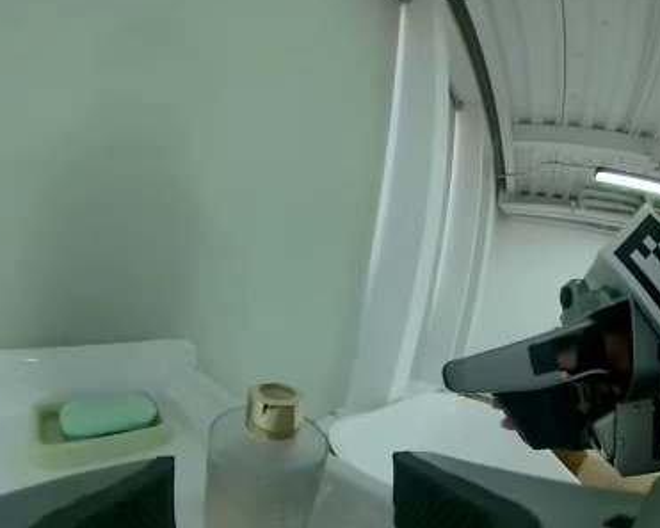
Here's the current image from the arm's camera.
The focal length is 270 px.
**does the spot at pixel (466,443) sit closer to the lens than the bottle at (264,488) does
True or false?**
false

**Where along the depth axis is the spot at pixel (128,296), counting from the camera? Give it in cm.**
about 36.4 centimeters

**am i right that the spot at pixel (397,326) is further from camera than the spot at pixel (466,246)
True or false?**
false

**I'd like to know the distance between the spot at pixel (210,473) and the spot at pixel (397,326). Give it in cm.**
about 97.8 centimeters

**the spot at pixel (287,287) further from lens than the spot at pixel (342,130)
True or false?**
false

